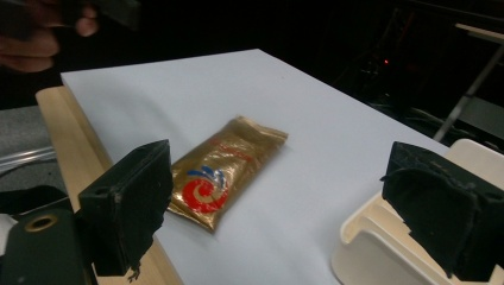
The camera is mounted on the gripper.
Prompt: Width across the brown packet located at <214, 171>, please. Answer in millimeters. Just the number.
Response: 80

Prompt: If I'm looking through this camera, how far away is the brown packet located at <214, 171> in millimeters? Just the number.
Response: 303

